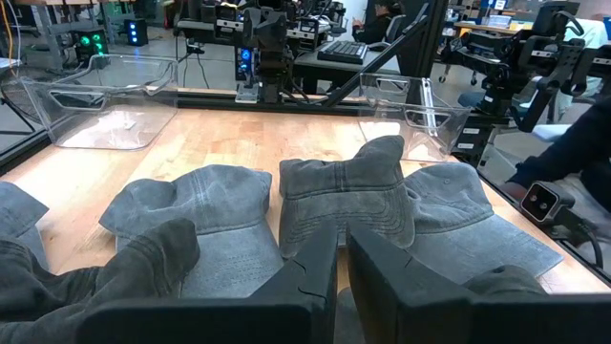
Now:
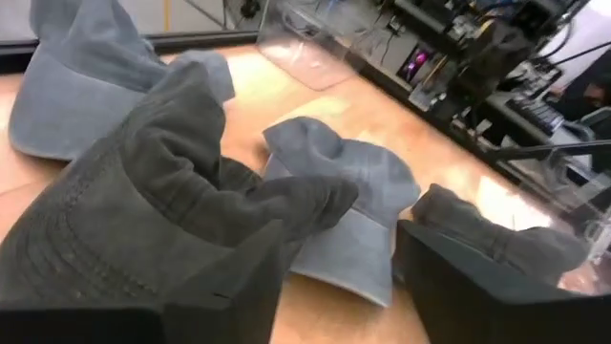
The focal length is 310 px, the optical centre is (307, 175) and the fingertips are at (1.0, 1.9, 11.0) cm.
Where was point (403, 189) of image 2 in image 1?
[246, 186]
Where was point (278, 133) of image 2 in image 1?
[111, 214]
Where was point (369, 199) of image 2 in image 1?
[218, 215]
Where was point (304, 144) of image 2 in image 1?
[137, 210]
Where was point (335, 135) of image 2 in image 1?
[161, 183]
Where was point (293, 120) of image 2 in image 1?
[122, 193]
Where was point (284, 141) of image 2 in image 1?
[121, 218]
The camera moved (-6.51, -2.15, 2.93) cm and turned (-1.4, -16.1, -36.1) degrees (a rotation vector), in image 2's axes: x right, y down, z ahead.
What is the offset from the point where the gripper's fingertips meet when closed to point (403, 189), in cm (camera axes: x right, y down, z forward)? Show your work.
Same point in image 1: (246, 186)
Lens distortion: small
Corrected for the turn = (246, 186) rotated by (1.4, 16.1, 36.1) degrees = (336, 168)
Parallax in x = 336 - 403 = -67 px
Pixels from centre = 336 - 307 = 29 px
Depth = (focal length · move right - pixels from centre · move ahead) / parallax = (310 · (-6.51) - 29 · 2.93) / (-67) = (-2018.1 - 84.97) / (-67) = -2103.07 / (-67) = 31.4 cm
Right of the camera = (x - centre x) · depth / focal length = (403 - 307) · 31.4 / 310 = 9.7 cm
Down from the camera = (y - centre y) · depth / focal length = (189 - 175) · 31.4 / 310 = 1.4 cm
From the fingertips = (right, down, depth) - fingertips = (9.7, 1.4, 31.4) - (1.0, 1.9, 11.0) = (8.7, -0.5, 20.4) cm
Between the fingers? no
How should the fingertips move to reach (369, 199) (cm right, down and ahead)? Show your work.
Same point in image 1: (218, 215)
Lens distortion: small
Corrected for the turn = (218, 215) rotated by (1.4, 16.1, 36.1) degrees = (298, 175)
Parallax in x = 298 - 369 = -71 px
Pixels from centre = 298 - 307 = -9 px
Depth = (focal length · move right - pixels from centre · move ahead) / parallax = (310 · (-6.51) - (-9) · 2.93) / (-71) = (-2018.1 - (-26.37)) / (-71) = -1991.73 / (-71) = 28.1 cm
Right of the camera = (x - centre x) · depth / focal length = (369 - 307) · 28.1 / 310 = 5.6 cm
Down from the camera = (y - centre y) · depth / focal length = (199 - 175) · 28.1 / 310 = 2.2 cm
From the fingertips = (right, down, depth) - fingertips = (5.6, 2.2, 28.1) - (1.0, 1.9, 11.0) = (4.6, 0.3, 17.1) cm
Between the fingers? no
